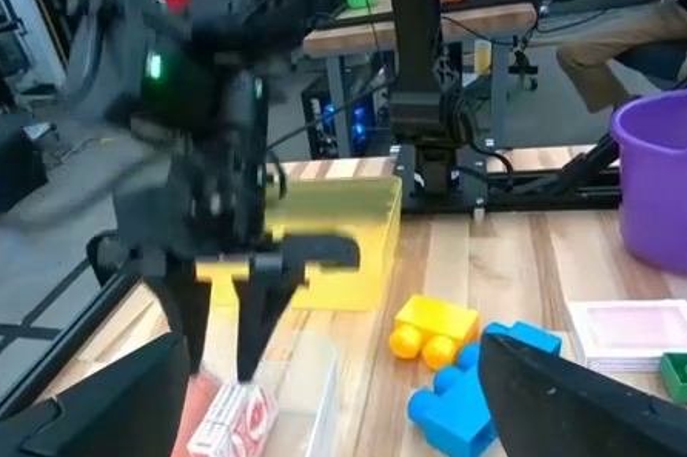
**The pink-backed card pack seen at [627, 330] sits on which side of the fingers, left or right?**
Right.

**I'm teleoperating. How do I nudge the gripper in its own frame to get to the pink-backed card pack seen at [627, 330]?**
Right 260 mm, down 126 mm and forward 267 mm.

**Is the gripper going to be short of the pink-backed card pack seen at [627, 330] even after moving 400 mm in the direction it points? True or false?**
False.

